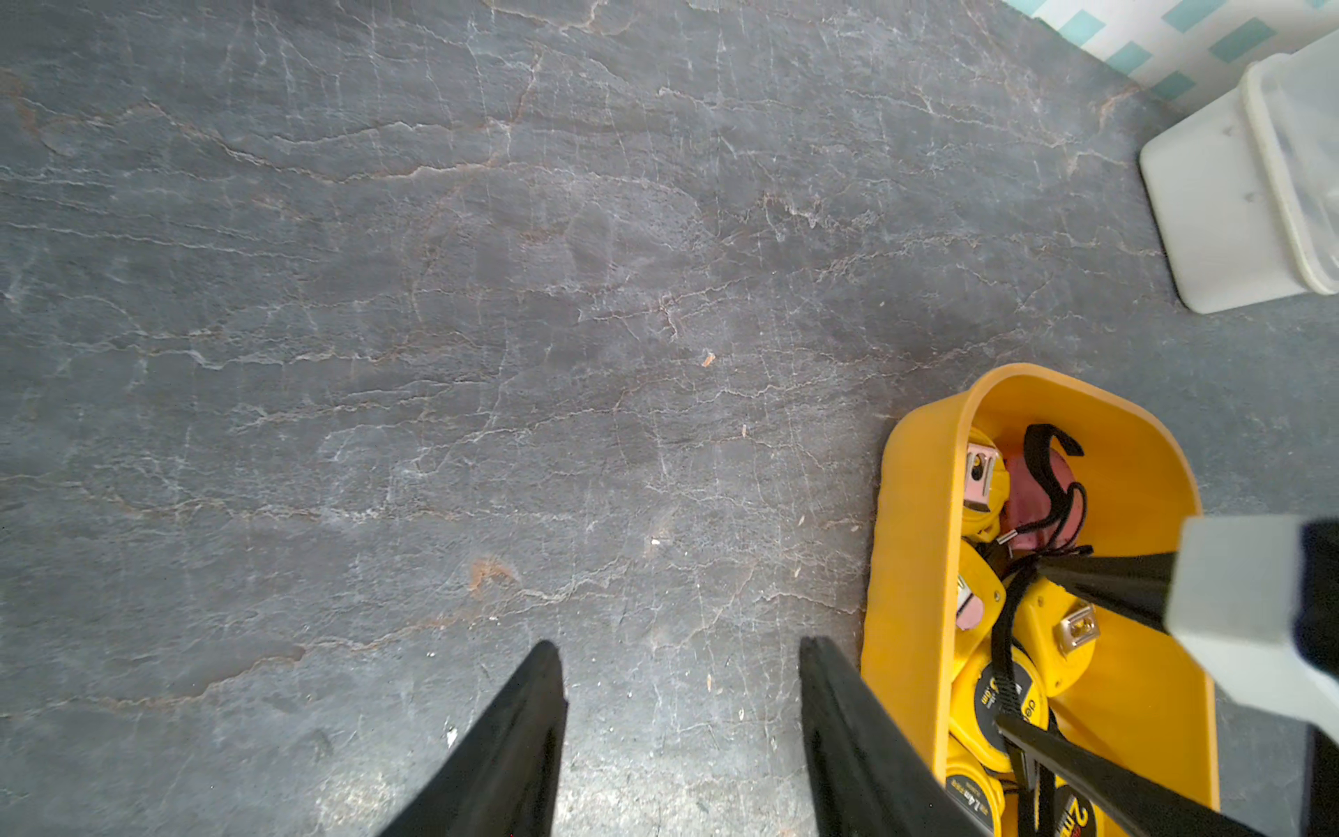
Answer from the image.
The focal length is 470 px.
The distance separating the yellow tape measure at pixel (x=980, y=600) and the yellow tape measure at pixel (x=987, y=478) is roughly 5.8 cm.
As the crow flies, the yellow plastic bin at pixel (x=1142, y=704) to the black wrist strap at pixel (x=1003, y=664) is 8.4 cm.
